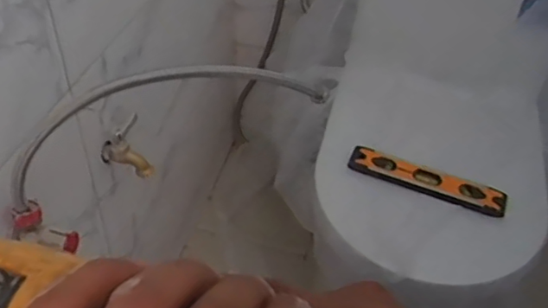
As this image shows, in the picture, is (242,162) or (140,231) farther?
(242,162)

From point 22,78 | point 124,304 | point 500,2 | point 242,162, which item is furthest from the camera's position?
point 242,162

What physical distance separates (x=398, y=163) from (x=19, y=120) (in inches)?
20.02

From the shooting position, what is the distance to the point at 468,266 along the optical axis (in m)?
0.734

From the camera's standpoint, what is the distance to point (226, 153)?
4.480 ft

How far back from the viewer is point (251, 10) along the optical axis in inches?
46.93

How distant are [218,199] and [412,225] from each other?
1.921 ft

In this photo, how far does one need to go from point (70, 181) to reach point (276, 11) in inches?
23.36

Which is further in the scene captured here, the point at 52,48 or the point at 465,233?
the point at 465,233

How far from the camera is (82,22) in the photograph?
63.2 centimetres

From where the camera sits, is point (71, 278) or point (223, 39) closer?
point (71, 278)

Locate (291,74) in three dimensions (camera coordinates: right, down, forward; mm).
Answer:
(34, -153, 1095)

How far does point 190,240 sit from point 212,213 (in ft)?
0.252

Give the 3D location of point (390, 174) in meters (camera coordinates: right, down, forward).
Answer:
(0.167, 0.029, 0.814)

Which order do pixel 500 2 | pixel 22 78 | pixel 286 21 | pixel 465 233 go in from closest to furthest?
pixel 22 78 → pixel 465 233 → pixel 500 2 → pixel 286 21

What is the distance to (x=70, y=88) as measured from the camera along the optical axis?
631mm

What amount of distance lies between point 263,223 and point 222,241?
0.105 metres

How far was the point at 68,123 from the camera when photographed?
0.667 metres

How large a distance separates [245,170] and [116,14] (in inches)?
23.36

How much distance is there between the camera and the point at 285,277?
3.782 feet

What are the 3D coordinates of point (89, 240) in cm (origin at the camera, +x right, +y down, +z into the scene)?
(-24.9, 11.7, 76.2)

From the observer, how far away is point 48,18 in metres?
0.571

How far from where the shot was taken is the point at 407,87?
88.5cm
